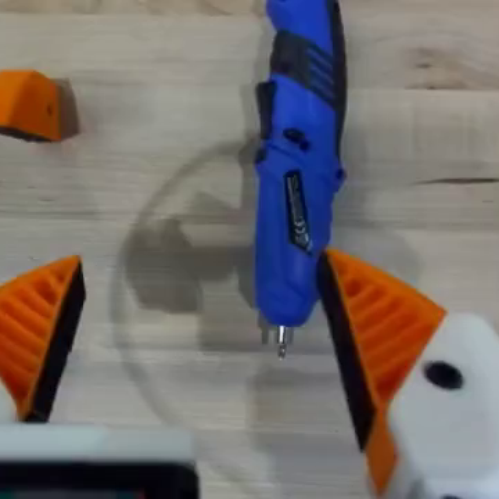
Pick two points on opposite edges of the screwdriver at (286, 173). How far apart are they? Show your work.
Actual size ≈ 5.3 cm
Edge pixels: (256, 173), (342, 175)
Apparent size = √((342 − 256)² + (175 − 173)²) = 86 px
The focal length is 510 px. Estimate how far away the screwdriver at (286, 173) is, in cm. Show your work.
Distance from the camera = focal length × actual size / apparent size = 510 × 5.3 / 86 = 31.4 cm
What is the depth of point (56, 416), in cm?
36.9
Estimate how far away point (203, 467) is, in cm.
36.5
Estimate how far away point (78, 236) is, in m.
0.354
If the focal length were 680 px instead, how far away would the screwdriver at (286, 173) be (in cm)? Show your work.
Distance from the camera = focal length × actual size / apparent size = 680 × 5.3 / 86 = 41.9 cm
